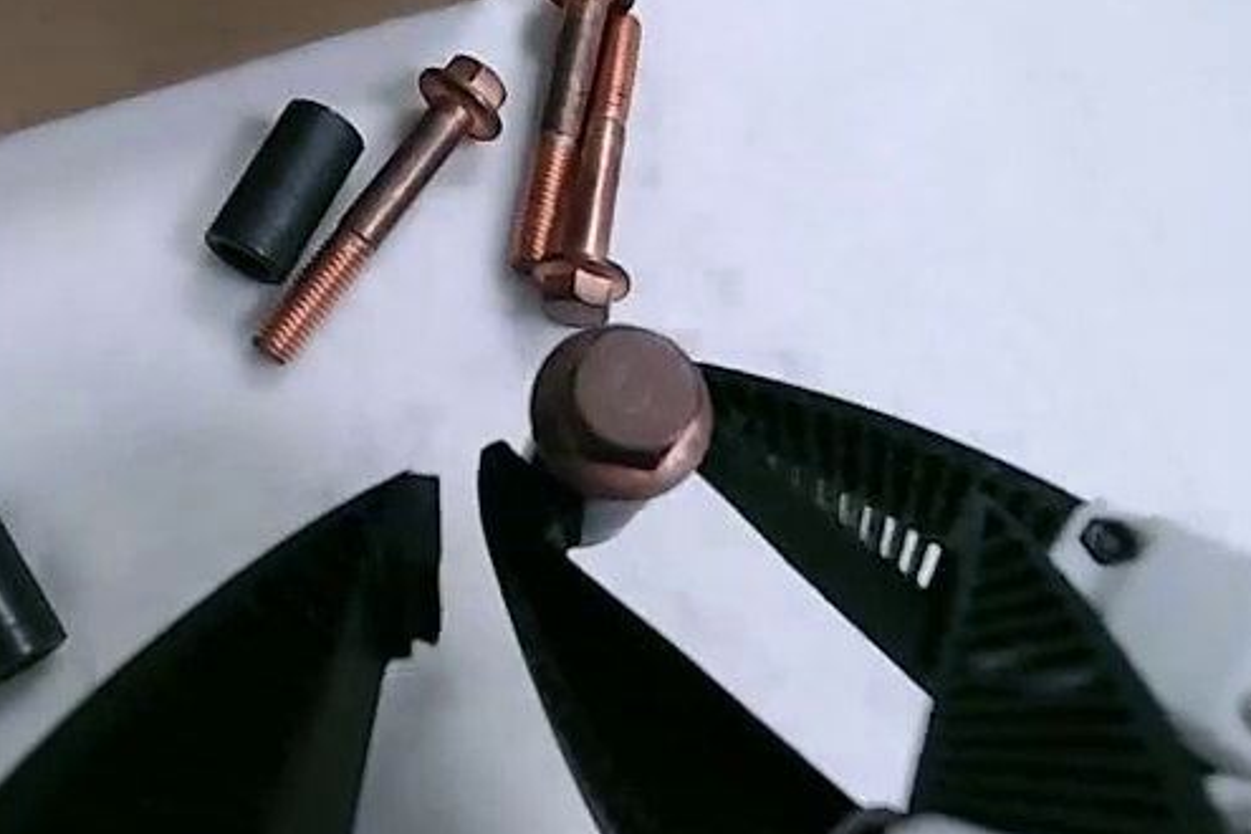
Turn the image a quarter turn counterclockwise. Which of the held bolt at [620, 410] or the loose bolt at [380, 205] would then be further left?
the loose bolt
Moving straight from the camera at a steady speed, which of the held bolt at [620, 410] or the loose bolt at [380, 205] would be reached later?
the loose bolt
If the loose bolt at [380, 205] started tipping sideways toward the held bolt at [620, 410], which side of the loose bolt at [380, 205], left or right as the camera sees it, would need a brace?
right
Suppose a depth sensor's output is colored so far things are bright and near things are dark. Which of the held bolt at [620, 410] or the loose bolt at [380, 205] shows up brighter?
the loose bolt
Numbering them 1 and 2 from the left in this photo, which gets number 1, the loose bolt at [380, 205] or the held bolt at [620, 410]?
the loose bolt
